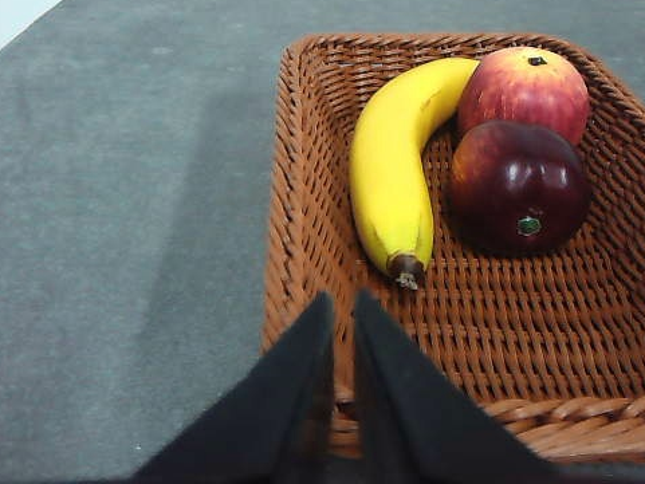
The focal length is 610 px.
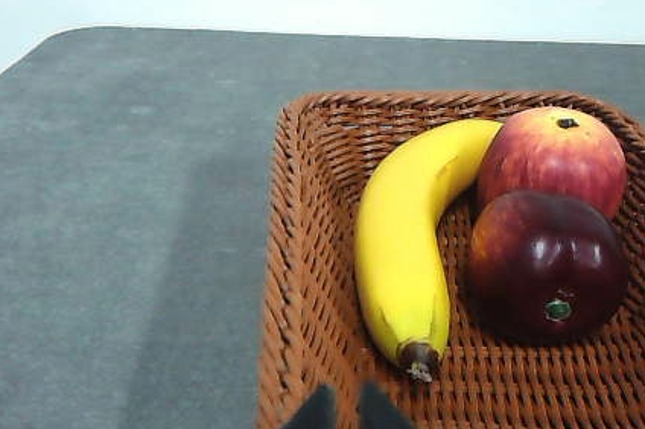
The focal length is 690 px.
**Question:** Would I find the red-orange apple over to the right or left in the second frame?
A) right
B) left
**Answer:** A)

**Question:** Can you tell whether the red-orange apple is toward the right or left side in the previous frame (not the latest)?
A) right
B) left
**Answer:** A)

